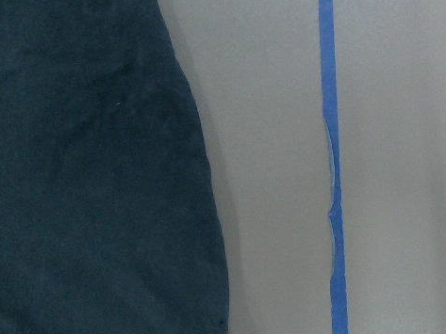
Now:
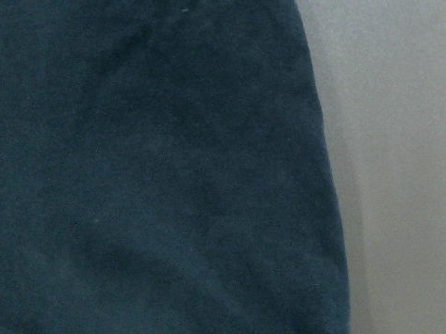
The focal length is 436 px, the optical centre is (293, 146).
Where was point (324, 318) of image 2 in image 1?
[210, 303]
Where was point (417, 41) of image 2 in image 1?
[274, 117]
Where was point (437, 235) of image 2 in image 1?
[289, 246]
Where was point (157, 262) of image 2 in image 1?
[102, 269]
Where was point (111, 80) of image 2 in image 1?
[71, 151]
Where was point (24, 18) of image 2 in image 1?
[13, 111]
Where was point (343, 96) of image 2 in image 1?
[225, 155]
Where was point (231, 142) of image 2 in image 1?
[150, 189]
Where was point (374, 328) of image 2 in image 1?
[247, 309]
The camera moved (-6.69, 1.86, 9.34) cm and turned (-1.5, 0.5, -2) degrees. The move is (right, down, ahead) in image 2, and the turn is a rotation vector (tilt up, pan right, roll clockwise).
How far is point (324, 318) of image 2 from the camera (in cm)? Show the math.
In image 1: (210, 303)
Lens distortion: small
Without the rotation = (210, 303) rotated by (1.5, -0.5, 2) degrees = (202, 287)
Shift in x = 202 − 324 = -122 px
Pixels from centre = 202 − 293 = -91 px
Depth = (focal length × move right − pixels from centre × move ahead) ÷ shift = (436 × (-6.69) − (-91) × 9.34) ÷ (-122) = (-2916.84 − (-849.94)) ÷ (-122) = -2066.9 ÷ (-122) = 16.9 cm
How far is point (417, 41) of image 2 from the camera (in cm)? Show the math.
In image 1: (274, 117)
Lens distortion: small
Without the rotation = (274, 117) rotated by (1.5, -0.5, 2) degrees = (271, 105)
Shift in x = 271 − 417 = -146 px
Pixels from centre = 271 − 293 = -22 px
Depth = (focal length × move right − pixels from centre × move ahead) ÷ shift = (436 × (-6.69) − (-22) × 9.34) ÷ (-146) = (-2916.84 − (-205.48)) ÷ (-146) = -2711.36 ÷ (-146) = 18.6 cm
